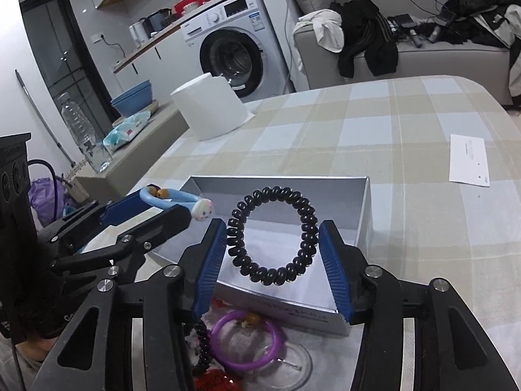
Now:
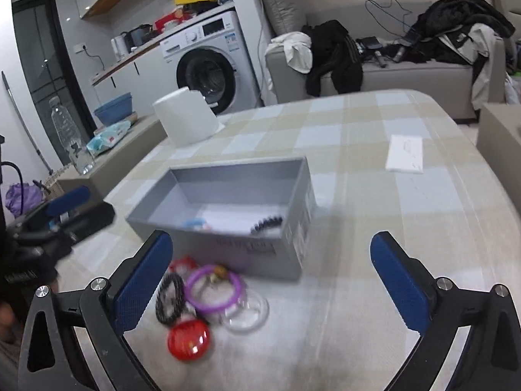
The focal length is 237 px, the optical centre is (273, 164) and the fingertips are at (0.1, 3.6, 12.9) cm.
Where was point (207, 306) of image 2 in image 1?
[238, 362]
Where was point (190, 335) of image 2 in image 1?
[219, 388]
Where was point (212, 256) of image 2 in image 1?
[245, 305]
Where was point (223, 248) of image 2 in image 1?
[260, 304]
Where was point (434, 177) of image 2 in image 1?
[502, 193]
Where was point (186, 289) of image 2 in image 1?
[213, 337]
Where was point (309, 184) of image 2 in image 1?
[370, 211]
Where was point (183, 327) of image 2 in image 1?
[211, 378]
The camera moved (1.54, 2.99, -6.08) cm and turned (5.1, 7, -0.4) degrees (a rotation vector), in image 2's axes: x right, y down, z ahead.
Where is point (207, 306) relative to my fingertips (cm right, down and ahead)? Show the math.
Match in image 1: (238, 362)
Lens distortion: too large to triangulate
Depth ≈ 16.2 cm
Right of the camera ≈ -5.3 cm
Down from the camera ≈ 11.5 cm
Offset = (right, down, depth) − fingertips = (-5.3, 11.5, 16.2) − (0.1, 3.6, 12.9) = (-5.4, 7.9, 3.3) cm
Between the fingers? no
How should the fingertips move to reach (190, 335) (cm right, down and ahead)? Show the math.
Match in image 1: (219, 388)
Lens distortion: too large to triangulate
Depth ≈ 14.8 cm
Right of the camera ≈ -6.8 cm
Down from the camera ≈ 14.1 cm
Offset = (right, down, depth) − fingertips = (-6.8, 14.1, 14.8) − (0.1, 3.6, 12.9) = (-6.9, 10.5, 1.9) cm
Between the fingers? no
